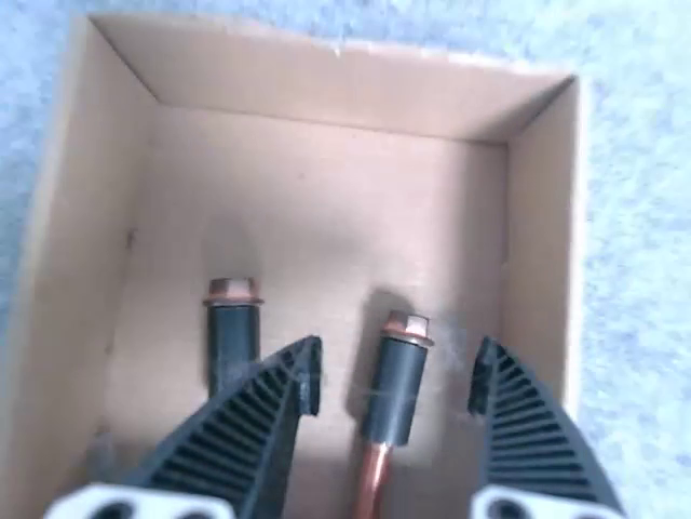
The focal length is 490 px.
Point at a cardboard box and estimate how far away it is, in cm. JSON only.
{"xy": [324, 81], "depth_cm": 16.6}
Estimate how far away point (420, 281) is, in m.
0.19
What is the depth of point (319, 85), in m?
0.17
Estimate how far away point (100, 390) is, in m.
0.17
